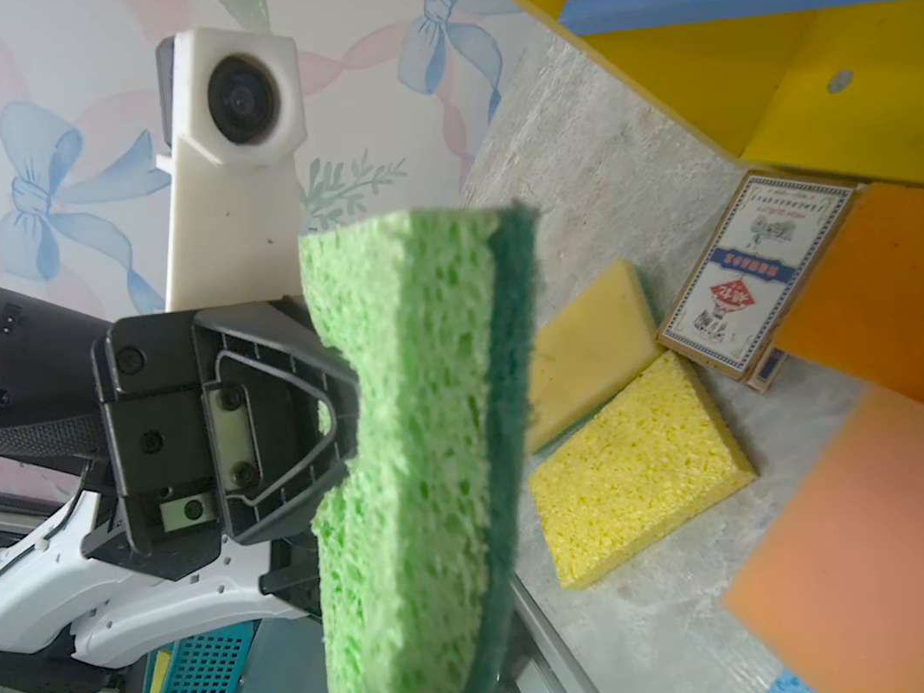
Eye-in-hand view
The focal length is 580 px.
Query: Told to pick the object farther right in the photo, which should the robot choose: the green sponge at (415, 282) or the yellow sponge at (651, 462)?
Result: The yellow sponge.
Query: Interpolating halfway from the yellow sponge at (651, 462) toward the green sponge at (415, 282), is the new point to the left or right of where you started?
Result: Left.
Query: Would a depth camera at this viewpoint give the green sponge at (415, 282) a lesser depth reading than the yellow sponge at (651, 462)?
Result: Yes.
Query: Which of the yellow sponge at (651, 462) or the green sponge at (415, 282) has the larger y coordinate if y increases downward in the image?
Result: The yellow sponge.
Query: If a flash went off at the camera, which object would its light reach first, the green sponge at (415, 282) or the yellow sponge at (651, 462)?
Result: The green sponge.
